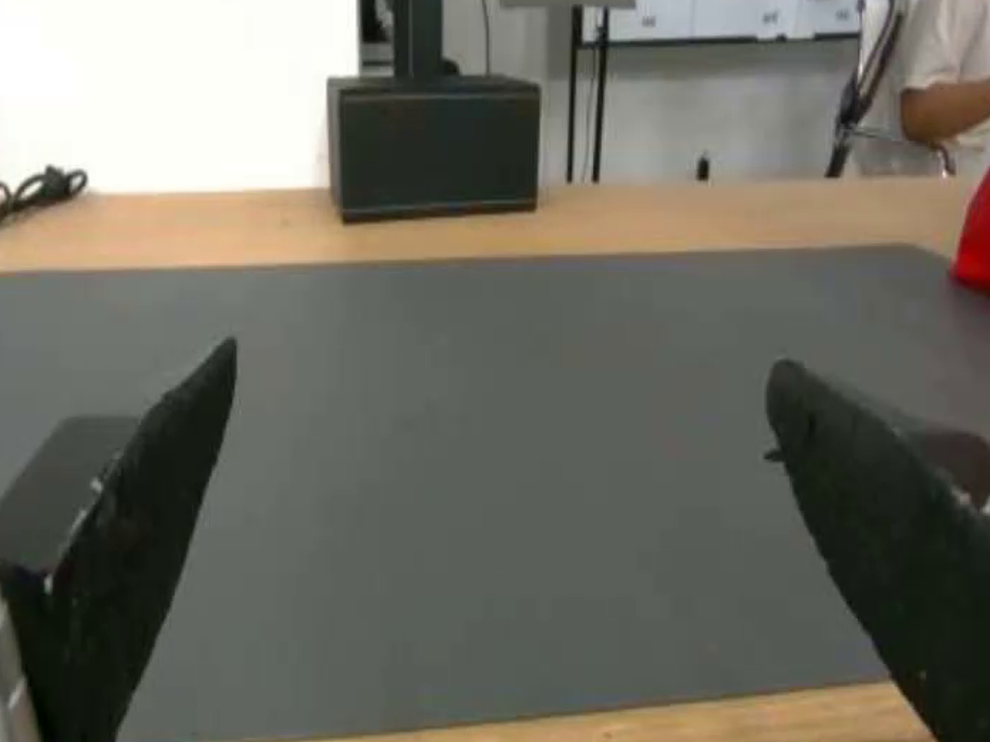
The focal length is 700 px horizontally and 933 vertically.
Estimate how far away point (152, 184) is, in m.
0.793
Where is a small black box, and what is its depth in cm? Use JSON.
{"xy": [445, 147], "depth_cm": 66.9}
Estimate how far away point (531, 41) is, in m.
2.937
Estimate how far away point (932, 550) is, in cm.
9.0
